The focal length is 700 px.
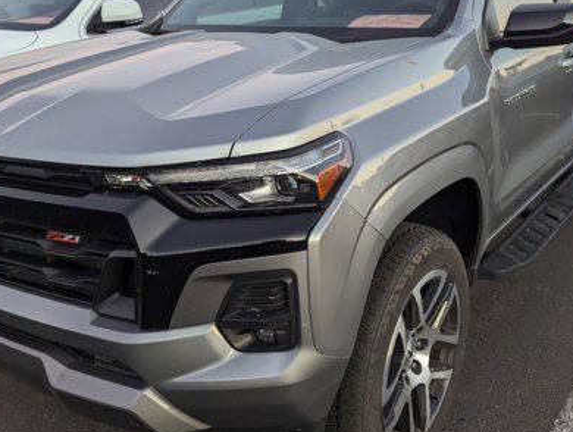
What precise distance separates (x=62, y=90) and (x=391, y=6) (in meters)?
1.45

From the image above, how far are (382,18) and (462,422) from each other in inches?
64.7

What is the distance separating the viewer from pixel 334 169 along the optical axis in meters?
1.87

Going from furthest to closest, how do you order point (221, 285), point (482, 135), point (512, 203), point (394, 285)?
point (512, 203) > point (482, 135) > point (394, 285) > point (221, 285)

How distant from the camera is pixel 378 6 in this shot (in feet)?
9.81

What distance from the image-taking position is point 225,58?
2.49 metres

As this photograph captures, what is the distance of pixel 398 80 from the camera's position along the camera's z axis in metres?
2.23

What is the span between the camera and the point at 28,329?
6.68 feet

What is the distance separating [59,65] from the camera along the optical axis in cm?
263

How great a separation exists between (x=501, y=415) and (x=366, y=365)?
3.44 feet

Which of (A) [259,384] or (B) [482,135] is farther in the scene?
(B) [482,135]

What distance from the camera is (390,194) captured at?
204 cm

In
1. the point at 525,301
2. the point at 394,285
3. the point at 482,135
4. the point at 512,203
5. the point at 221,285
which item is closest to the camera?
the point at 221,285

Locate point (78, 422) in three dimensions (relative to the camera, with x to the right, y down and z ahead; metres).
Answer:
(-0.83, 0.82, 2.85)

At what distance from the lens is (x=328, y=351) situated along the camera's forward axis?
188cm

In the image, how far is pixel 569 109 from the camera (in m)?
3.69

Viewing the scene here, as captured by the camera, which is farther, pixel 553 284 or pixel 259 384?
pixel 553 284

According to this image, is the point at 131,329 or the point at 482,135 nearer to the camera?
the point at 131,329

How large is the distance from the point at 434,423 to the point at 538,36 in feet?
5.06

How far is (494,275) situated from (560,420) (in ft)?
1.96

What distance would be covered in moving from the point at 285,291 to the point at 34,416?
162 cm

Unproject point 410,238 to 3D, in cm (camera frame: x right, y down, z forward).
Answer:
(40, 7, 226)

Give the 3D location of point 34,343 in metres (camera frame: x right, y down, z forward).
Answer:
(-0.73, 0.37, 2.06)
